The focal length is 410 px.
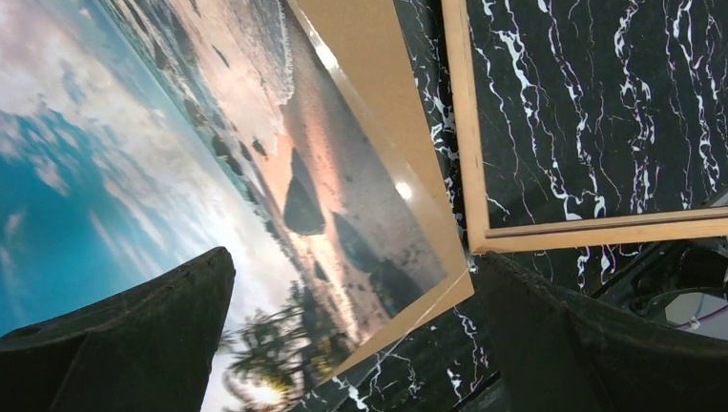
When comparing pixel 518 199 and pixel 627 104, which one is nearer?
pixel 518 199

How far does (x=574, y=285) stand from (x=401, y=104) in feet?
1.02

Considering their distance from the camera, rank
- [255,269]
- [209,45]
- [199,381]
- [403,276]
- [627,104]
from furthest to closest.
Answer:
[627,104] > [403,276] > [255,269] > [209,45] > [199,381]

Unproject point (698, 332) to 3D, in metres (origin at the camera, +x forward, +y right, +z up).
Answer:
(0.605, 0.495, -0.187)

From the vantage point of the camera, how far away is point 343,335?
0.36 meters

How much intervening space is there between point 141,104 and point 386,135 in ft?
0.61

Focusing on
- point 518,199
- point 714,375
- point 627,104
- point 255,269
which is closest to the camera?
point 714,375

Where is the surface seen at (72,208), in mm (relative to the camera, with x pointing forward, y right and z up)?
(266, -191, -2)

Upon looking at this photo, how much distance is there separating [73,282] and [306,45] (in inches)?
9.22

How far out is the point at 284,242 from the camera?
1.077 ft

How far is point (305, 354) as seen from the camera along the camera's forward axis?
1.143 ft

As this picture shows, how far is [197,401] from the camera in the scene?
0.386 feet

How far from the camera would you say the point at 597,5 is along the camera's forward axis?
44.3cm

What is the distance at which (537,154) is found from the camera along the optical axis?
1.424 ft

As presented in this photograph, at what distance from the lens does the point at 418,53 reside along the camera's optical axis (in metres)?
0.36

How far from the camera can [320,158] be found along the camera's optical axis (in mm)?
331

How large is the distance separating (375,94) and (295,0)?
94mm

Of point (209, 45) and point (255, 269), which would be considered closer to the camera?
point (209, 45)

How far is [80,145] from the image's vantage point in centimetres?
26.3

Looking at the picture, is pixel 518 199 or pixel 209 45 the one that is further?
pixel 518 199

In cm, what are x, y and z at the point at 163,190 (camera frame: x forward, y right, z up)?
(28.7, -14.1, 1.1)

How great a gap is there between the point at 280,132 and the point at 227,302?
196mm

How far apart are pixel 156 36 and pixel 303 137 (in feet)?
0.40
